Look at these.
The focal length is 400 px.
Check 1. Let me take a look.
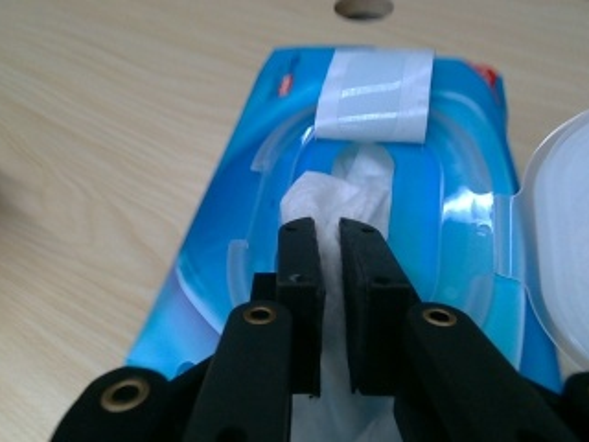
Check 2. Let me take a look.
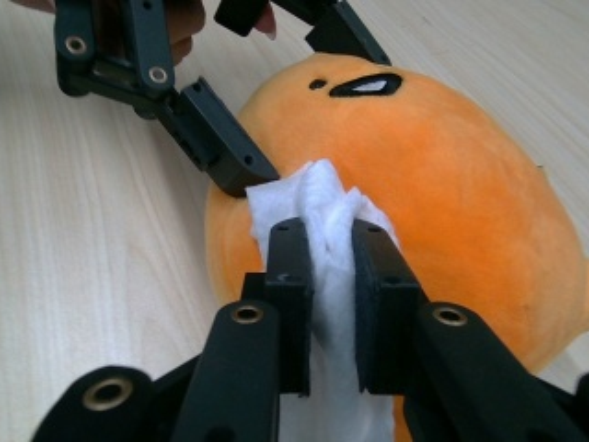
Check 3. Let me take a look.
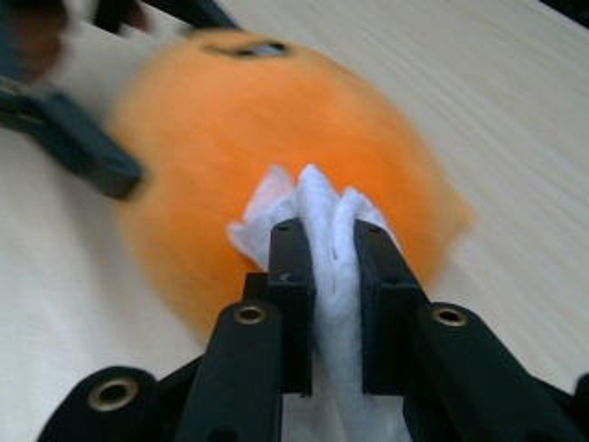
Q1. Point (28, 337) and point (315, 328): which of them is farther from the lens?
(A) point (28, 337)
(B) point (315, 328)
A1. A

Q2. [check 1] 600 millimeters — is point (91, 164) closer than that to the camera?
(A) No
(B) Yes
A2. B

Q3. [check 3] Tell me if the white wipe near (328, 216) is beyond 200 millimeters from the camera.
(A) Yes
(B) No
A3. B

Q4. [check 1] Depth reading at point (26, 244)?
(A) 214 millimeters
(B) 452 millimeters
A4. A

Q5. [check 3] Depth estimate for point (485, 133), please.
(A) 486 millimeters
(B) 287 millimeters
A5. B

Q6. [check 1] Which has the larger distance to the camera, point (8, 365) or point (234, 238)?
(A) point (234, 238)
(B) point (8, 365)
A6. B

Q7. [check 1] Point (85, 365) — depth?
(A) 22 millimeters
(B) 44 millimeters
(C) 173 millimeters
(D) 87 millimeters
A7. C

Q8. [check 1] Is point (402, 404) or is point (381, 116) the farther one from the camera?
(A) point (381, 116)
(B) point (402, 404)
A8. A

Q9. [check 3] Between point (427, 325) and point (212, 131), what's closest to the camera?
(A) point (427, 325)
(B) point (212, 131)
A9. A

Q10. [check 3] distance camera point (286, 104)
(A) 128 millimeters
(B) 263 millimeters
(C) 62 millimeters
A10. A

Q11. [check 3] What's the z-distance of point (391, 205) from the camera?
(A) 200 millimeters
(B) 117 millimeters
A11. B

